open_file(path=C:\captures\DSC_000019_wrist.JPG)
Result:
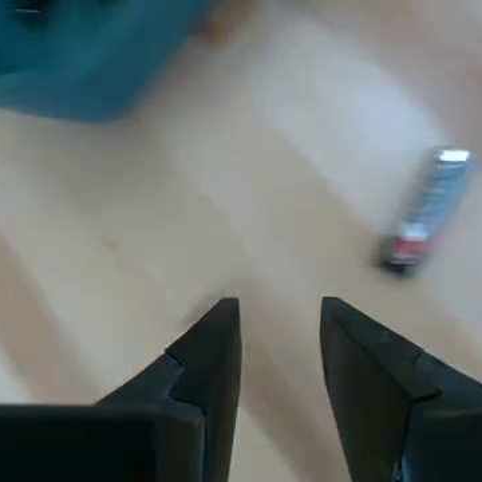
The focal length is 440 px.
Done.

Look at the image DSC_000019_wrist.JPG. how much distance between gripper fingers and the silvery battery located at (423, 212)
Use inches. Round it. 3 inches.
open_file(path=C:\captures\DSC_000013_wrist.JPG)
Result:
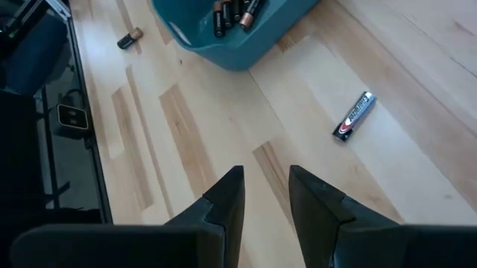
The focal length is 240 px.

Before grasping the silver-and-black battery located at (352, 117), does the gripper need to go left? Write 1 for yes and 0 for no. 0
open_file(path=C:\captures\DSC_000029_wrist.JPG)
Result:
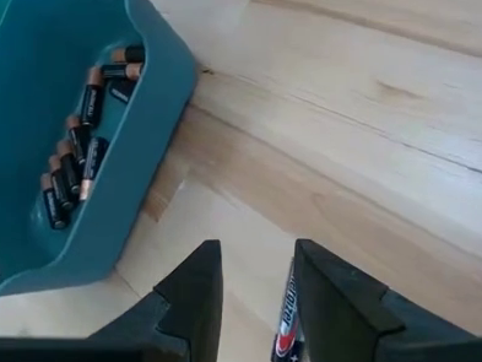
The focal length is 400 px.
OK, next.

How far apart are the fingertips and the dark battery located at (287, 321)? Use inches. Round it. 3 inches.
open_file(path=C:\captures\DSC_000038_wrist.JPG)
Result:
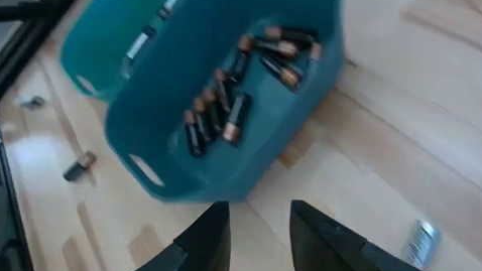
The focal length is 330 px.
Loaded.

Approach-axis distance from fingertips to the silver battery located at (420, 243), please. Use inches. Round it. 3 inches.
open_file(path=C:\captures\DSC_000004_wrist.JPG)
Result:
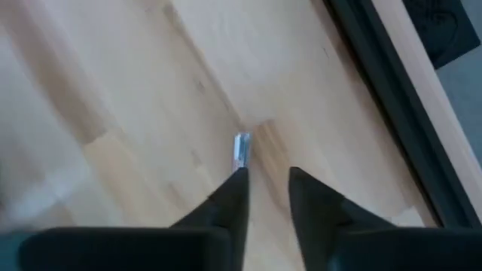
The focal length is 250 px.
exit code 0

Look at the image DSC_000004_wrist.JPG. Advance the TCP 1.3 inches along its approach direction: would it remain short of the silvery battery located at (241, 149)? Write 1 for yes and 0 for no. 1
